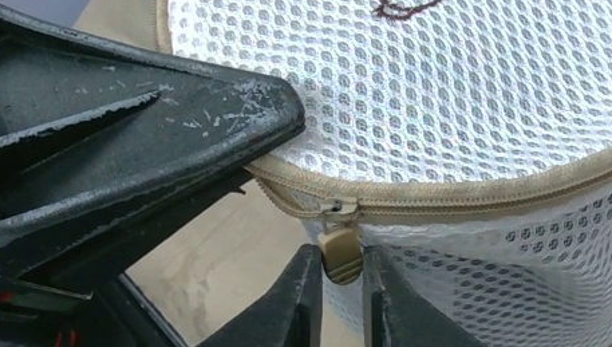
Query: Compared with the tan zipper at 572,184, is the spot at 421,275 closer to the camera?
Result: No
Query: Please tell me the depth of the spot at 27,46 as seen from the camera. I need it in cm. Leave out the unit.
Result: 15
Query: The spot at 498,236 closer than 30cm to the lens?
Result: Yes
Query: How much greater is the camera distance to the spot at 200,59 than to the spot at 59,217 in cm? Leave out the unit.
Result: 3
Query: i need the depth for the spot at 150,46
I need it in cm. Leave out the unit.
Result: 54
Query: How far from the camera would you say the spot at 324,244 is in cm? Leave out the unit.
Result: 14
